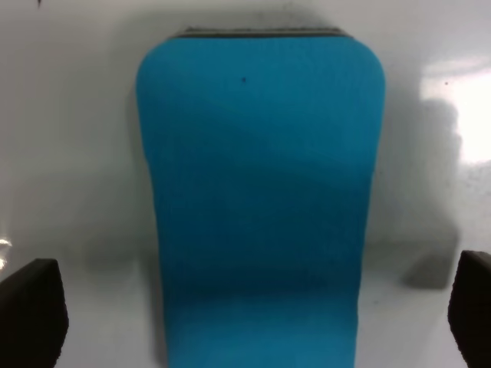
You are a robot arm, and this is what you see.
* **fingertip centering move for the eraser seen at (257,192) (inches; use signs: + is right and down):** [0.0, -1.1]
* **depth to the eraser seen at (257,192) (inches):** 4.6
